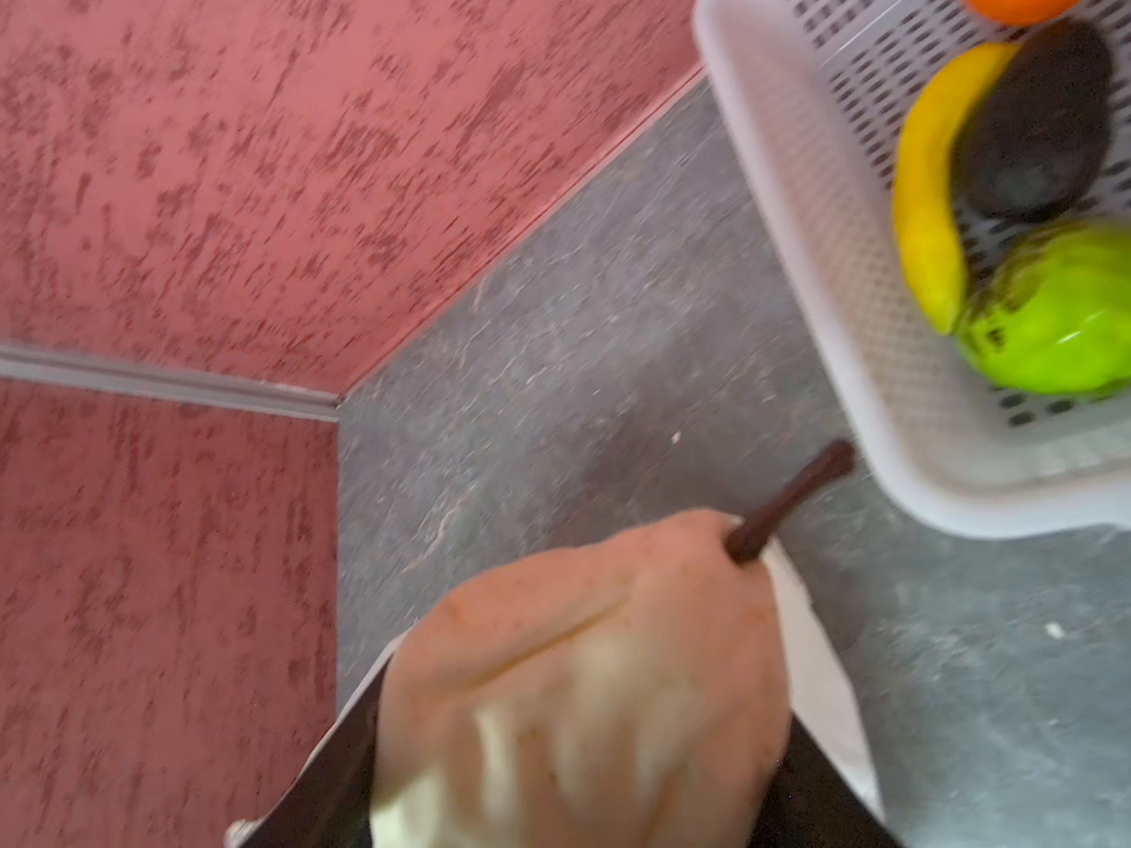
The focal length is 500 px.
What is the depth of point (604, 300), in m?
0.496
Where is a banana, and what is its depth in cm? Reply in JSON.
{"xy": [930, 244], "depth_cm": 27.5}
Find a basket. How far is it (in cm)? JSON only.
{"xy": [825, 33], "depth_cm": 35.0}
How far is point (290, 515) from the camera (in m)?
0.863
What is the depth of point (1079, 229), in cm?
20.7
